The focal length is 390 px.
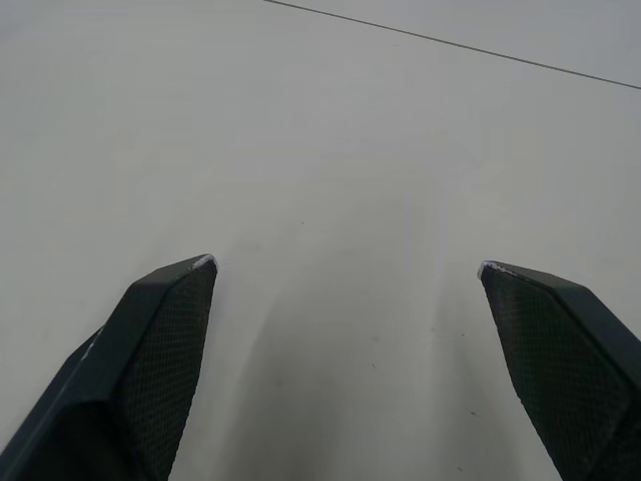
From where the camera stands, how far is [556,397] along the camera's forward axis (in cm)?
7.0

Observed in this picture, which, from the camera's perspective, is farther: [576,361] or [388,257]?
[388,257]

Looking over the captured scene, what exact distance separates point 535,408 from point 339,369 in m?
0.050

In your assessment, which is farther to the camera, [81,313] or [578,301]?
[81,313]

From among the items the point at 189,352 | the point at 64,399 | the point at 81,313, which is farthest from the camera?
the point at 81,313

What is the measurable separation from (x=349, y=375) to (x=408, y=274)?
1.51 inches

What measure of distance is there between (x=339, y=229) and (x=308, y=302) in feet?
0.097

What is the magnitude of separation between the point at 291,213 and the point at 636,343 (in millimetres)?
102

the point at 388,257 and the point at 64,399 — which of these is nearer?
the point at 64,399

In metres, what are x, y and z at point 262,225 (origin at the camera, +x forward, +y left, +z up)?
(0.136, 0.020, 0.004)

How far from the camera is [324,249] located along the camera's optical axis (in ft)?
0.433

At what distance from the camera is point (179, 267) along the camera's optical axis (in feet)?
0.283

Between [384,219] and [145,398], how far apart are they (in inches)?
3.90

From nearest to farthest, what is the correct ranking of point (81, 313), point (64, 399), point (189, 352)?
point (64, 399), point (189, 352), point (81, 313)

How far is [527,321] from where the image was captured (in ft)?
0.262

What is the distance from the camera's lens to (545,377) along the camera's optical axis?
0.073 metres

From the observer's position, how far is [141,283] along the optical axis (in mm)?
72

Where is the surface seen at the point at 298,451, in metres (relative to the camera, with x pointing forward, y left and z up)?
(0.097, 0.005, -0.053)

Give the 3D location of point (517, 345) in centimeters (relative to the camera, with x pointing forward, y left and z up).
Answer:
(8.4, -4.3, -2.3)

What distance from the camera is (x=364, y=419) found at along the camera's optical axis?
0.335 ft

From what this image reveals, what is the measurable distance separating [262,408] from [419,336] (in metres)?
0.049

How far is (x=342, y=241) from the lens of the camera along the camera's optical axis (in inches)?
5.28

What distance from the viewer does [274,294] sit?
4.77 inches
